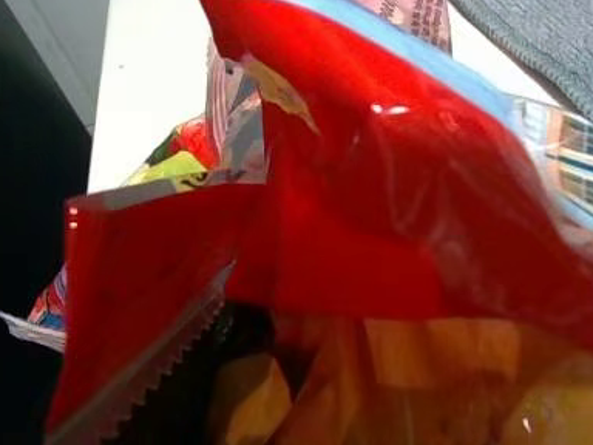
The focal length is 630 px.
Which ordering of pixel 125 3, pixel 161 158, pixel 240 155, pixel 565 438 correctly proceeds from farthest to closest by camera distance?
pixel 125 3, pixel 161 158, pixel 240 155, pixel 565 438

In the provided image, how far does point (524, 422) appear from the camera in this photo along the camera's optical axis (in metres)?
0.066

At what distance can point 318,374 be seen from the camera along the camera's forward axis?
0.249 ft

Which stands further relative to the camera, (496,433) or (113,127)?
(113,127)

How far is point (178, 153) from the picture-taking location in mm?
144

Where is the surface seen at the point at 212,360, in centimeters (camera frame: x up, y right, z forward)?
(-1.8, -1.1, 8.1)

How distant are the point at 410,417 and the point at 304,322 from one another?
17 mm

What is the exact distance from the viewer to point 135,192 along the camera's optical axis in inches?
3.02

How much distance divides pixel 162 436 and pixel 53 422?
13 mm

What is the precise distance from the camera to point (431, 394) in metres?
0.072

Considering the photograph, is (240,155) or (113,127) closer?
(240,155)

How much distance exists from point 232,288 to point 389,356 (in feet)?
0.074

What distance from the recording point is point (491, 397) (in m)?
0.069

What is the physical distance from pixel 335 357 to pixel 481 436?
0.061 feet

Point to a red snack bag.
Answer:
(450, 257)

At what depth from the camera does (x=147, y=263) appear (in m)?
0.075

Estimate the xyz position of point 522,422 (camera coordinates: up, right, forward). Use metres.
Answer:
(-0.021, 0.024, 0.066)

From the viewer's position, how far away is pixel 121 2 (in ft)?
0.787
